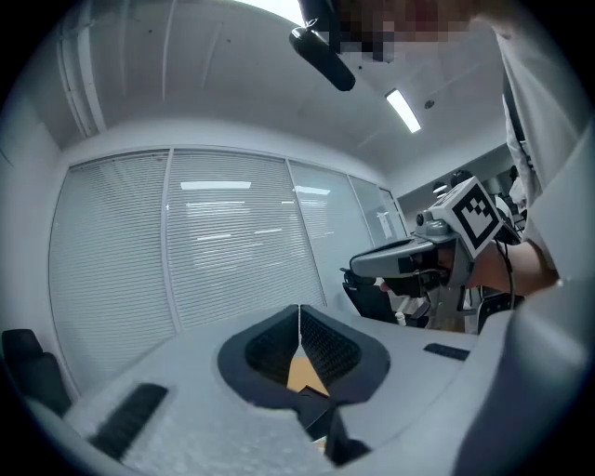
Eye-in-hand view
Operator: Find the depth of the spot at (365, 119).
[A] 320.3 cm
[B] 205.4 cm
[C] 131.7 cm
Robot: B
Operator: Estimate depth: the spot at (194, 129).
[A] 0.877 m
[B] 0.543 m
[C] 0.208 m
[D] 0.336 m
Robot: A
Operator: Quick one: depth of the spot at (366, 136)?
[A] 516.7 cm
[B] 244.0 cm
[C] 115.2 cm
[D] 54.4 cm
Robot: B
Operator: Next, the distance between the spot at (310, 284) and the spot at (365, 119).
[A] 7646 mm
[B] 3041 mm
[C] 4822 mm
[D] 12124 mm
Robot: B
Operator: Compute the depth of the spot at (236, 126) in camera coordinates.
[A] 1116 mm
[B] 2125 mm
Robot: A
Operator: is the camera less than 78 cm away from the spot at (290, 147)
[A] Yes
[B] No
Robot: B
